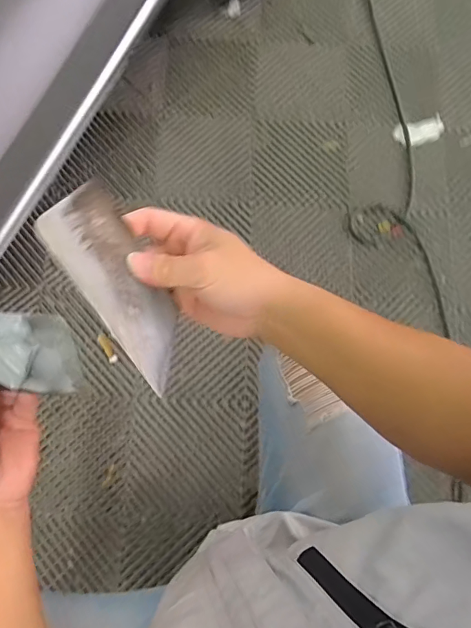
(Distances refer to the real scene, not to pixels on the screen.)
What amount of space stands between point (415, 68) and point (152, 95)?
1.911 feet

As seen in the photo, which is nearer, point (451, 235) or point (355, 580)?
point (355, 580)

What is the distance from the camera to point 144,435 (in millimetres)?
800

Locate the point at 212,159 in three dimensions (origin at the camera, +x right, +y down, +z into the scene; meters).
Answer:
(-0.047, -0.321, 0.938)

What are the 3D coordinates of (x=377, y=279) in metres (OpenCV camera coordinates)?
(0.277, -0.068, 0.884)

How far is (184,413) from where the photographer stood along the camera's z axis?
2.676 feet

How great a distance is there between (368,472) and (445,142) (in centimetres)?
76.3

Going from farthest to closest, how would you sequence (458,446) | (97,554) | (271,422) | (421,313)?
1. (421,313)
2. (97,554)
3. (271,422)
4. (458,446)

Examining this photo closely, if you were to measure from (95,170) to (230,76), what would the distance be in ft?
1.182

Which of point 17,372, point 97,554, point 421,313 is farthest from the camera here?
point 421,313

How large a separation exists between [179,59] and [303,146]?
33.4 centimetres

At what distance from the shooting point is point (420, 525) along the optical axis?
0.285 metres

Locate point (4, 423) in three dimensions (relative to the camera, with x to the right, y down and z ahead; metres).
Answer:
(-0.181, 0.086, 0.347)

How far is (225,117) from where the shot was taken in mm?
967

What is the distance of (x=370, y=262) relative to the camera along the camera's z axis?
0.894 meters

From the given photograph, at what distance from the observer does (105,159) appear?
0.920 metres

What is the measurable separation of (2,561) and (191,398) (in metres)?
0.527

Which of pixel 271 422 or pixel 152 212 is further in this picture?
pixel 271 422

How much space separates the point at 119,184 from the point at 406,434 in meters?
0.766

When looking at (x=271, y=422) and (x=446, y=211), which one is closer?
(x=271, y=422)

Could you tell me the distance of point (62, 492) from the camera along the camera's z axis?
77.5cm

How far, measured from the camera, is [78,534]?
0.756 metres

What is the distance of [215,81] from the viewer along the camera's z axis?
0.981 meters
